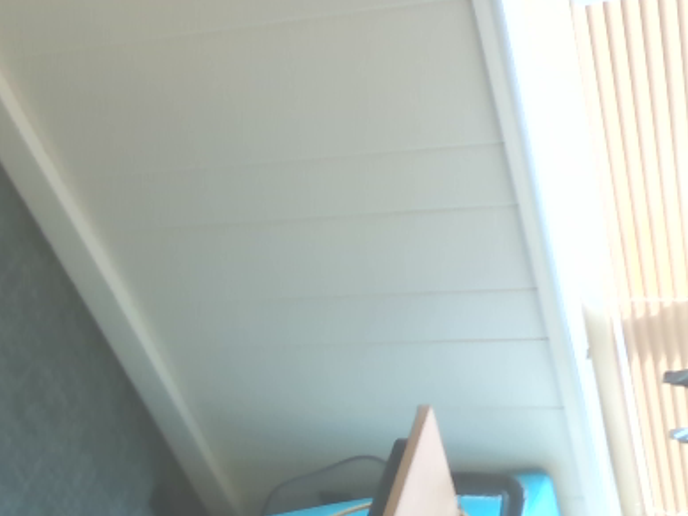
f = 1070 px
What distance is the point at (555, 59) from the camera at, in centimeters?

~143.9 centimeters

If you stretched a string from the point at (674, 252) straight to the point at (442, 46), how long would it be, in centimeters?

~46.5 centimeters

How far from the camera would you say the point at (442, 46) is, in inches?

~54.5 inches

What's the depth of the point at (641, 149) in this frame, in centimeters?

~146.6 centimeters

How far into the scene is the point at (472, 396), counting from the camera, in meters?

~1.750 meters

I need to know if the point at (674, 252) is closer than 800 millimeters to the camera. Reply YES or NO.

NO

